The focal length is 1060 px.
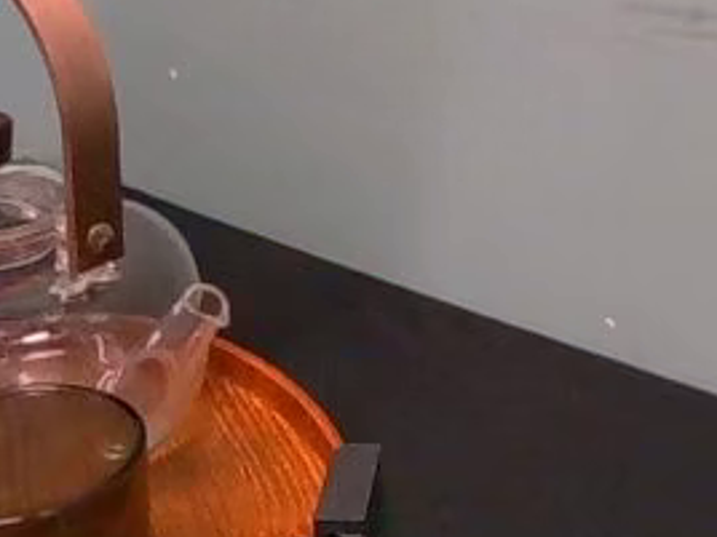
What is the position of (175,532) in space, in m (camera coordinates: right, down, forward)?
(-0.059, 0.088, 0.380)

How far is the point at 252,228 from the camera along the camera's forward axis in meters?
0.64

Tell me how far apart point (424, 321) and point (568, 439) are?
123 millimetres

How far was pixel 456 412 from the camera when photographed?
458 mm

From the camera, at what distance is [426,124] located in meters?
0.54

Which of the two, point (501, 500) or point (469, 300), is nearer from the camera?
point (501, 500)

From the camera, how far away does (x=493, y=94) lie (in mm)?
504

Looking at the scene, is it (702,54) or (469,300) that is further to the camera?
(469,300)

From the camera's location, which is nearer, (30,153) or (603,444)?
(603,444)

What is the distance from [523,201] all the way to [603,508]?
0.17 m

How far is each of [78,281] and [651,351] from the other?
26.0cm

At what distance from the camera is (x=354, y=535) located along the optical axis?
168mm

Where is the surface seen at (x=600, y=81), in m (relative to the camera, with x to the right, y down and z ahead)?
(0.109, -0.085, 0.464)

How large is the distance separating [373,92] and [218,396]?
18.3 cm

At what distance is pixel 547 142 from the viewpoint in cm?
49.2

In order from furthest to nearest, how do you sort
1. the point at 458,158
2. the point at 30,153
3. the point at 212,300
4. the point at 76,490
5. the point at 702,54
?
the point at 30,153 → the point at 458,158 → the point at 702,54 → the point at 212,300 → the point at 76,490

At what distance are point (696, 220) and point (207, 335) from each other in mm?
218

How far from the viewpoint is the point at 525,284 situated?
1.717 ft

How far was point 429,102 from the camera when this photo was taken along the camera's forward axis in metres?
0.53

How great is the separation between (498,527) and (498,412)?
0.262ft

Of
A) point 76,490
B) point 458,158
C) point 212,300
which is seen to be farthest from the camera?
point 458,158

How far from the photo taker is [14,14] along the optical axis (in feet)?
2.39

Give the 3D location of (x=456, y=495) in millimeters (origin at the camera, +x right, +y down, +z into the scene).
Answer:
(38, 85, 404)
